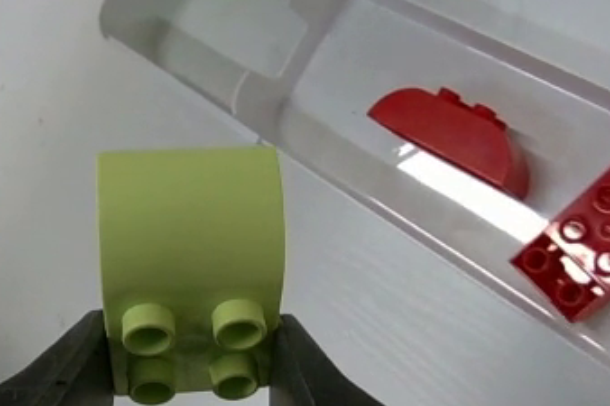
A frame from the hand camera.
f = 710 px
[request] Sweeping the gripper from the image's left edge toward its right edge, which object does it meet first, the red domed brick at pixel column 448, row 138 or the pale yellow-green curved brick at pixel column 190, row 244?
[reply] The pale yellow-green curved brick.
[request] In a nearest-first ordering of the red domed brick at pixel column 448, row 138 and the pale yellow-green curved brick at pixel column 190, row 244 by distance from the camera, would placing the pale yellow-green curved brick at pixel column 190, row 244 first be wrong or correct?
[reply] Correct.
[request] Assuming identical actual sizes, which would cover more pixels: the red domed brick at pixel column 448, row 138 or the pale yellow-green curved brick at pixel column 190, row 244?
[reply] The pale yellow-green curved brick.
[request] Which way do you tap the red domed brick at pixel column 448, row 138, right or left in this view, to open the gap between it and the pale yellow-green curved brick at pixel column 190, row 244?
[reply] Right.
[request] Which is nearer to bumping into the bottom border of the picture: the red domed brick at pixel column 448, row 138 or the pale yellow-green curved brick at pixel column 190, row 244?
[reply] The pale yellow-green curved brick.
